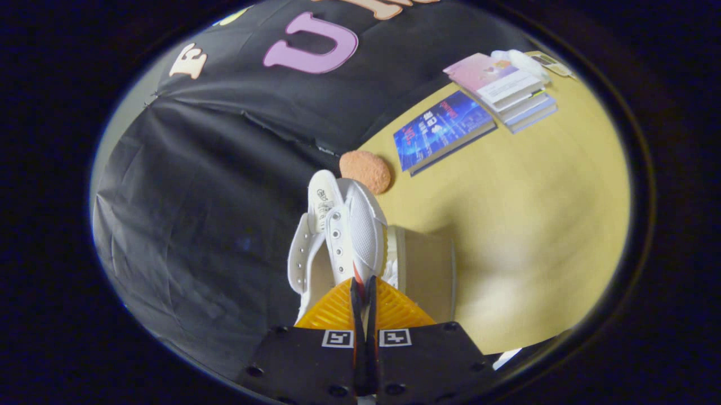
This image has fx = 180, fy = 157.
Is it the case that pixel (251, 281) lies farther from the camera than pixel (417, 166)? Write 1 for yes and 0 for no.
1
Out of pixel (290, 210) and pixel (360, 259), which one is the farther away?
pixel (290, 210)
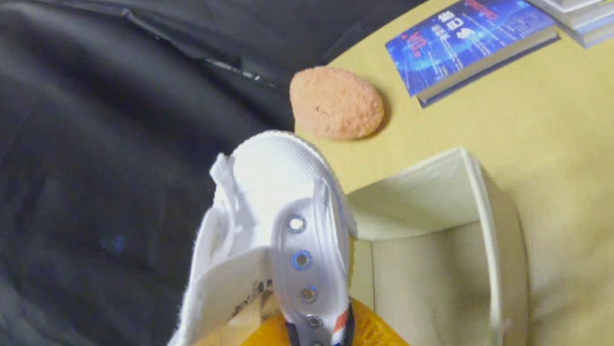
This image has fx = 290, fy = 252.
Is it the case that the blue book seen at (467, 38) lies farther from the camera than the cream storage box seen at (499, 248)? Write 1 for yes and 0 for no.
1
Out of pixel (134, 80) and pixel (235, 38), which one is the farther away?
pixel (235, 38)
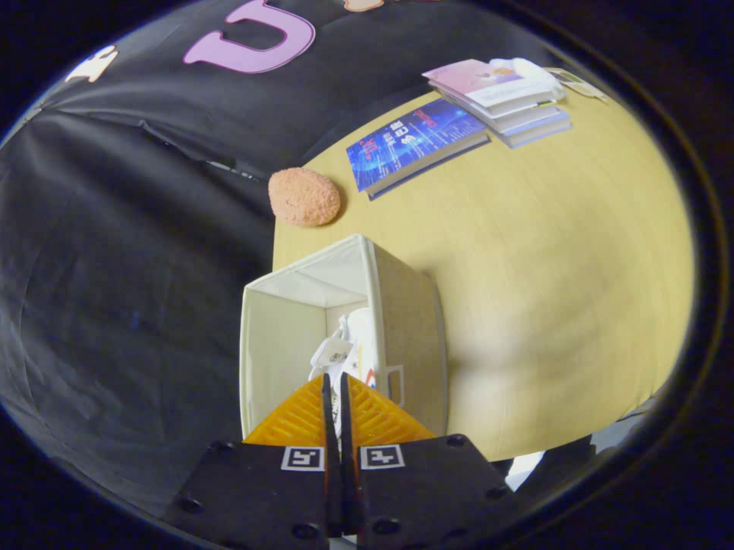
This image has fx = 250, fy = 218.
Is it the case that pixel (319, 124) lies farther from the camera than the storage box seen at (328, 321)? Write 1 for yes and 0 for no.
1
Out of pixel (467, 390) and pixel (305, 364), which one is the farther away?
pixel (305, 364)
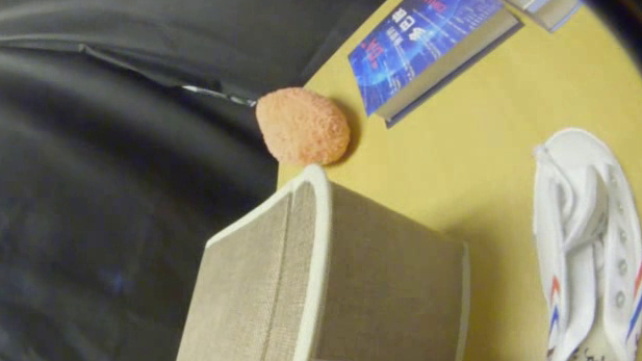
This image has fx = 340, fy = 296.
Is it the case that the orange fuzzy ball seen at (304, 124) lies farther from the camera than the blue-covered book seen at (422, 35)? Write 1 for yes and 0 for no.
1
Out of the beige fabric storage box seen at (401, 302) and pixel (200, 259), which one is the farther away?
pixel (200, 259)
